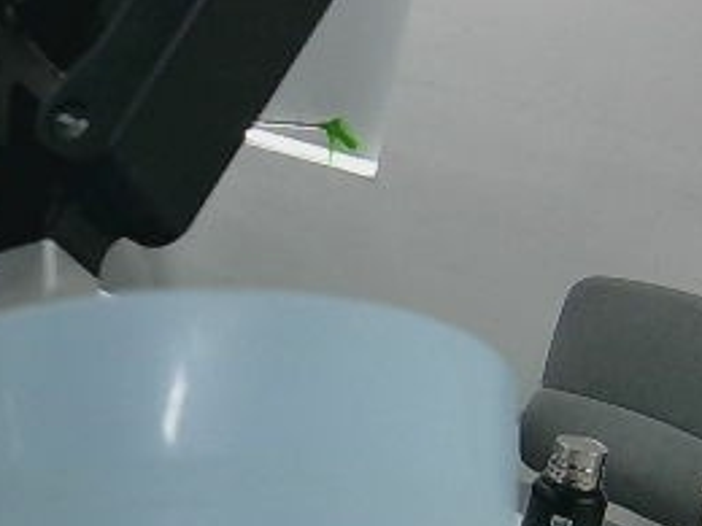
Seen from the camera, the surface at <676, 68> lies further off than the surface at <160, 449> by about 105 in.
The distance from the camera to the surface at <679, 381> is 99 in.
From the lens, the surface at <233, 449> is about 4 in away.
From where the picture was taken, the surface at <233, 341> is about 4 in away.
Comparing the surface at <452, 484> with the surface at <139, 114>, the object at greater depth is the surface at <139, 114>.
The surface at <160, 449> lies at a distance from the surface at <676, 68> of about 110 in.
